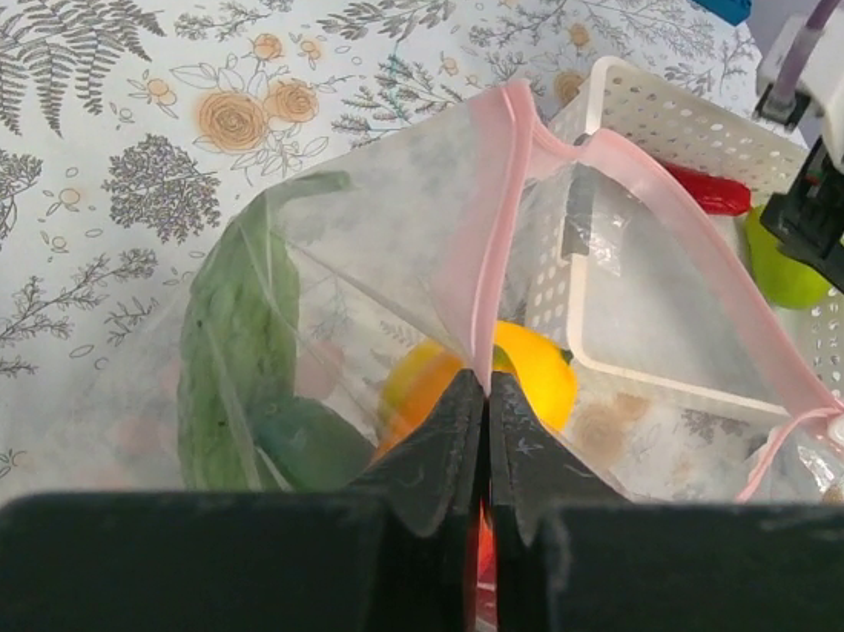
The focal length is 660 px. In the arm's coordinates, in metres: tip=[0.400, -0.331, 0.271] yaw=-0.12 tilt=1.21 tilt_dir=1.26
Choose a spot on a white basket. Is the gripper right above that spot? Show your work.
White basket: at (674, 123)
Going straight down, the gripper lands at: (279, 453)
Gap right in the picture ≈ 0.243 m
Gap up in the picture ≈ 0.241 m
Picture right, in the arm's axes = (cos(yaw), sin(yaw)) = (cos(-0.12), sin(-0.12)) = (0.993, -0.120)
Picture up, in the arm's axes = (-sin(yaw), cos(yaw)) = (0.120, 0.993)
Move = gap right × picture right + gap up × picture up = 0.243 × (0.993, -0.120) + 0.241 × (0.120, 0.993) = (0.270, 0.210) m
Target = tip + move = (0.400, -0.331) + (0.270, 0.210) = (0.670, -0.121) m
Distance to move = √(0.270² + 0.210²) = 0.342 m
Lined up (within 0.02 m)? 0.342 ≥ 0.02, so no
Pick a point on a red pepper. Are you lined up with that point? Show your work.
Red pepper: at (723, 197)
Going straight down, the gripper lands at: (279, 453)
Gap right in the picture ≈ 0.322 m
Gap up in the picture ≈ 0.214 m
Picture right, in the arm's axes = (cos(yaw), sin(yaw)) = (cos(-0.12), sin(-0.12)) = (0.993, -0.120)
Picture up, in the arm's axes = (-sin(yaw), cos(yaw)) = (0.120, 0.993)
Move = gap right × picture right + gap up × picture up = 0.322 × (0.993, -0.120) + 0.214 × (0.120, 0.993) = (0.345, 0.174) m
Target = tip + move = (0.400, -0.331) + (0.345, 0.174) = (0.745, -0.157) m
Distance to move = √(0.345² + 0.174²) = 0.386 m
Lined up (within 0.02 m)? 0.386 ≥ 0.02, so no
